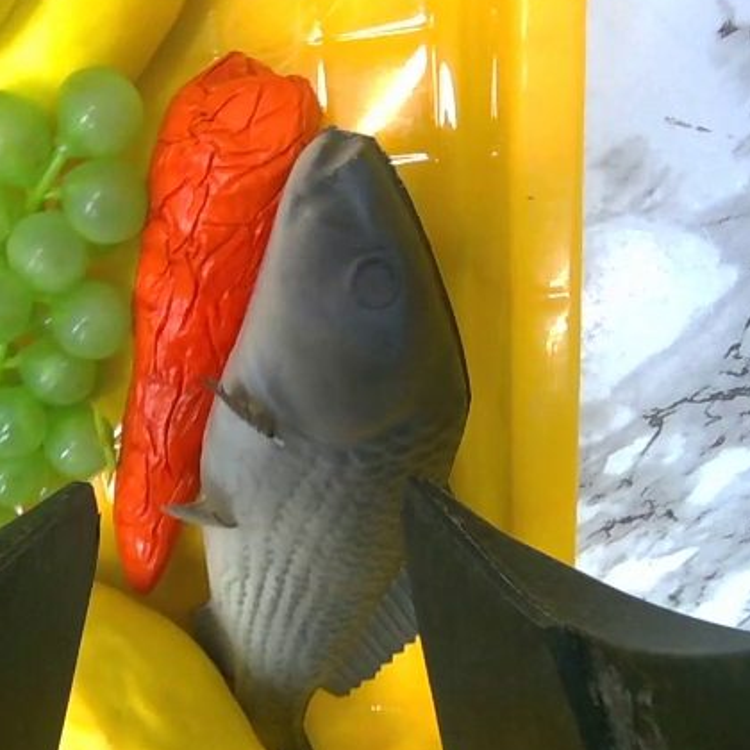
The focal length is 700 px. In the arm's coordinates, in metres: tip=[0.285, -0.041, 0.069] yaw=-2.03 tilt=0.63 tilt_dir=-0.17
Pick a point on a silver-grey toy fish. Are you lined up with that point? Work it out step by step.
Silver-grey toy fish: pixel (340, 400)
Spot straight below the gripper: (261, 475)
Gap right in the picture ≈ 0.019 m
Gap up in the picture ≈ 0.020 m
Picture right, in the arm's axes = (cos(yaw), sin(yaw)) = (cos(-2.03), sin(-2.03)) = (-0.443, -0.896)
Picture up, in the arm's axes = (-sin(yaw), cos(yaw)) = (0.896, -0.443)
Move = gap right × picture right + gap up × picture up = 0.019 × (-0.443, -0.896) + 0.020 × (0.896, -0.443) = (0.010, -0.026) m
Goal = tip + move = (0.285, -0.041) + (0.010, -0.026) = (0.295, -0.067) m
Length of the move = √(0.010² + (-0.026)²) = 0.028 m
Lined up (within 0.02 m)? 0.028 ≥ 0.02, so no
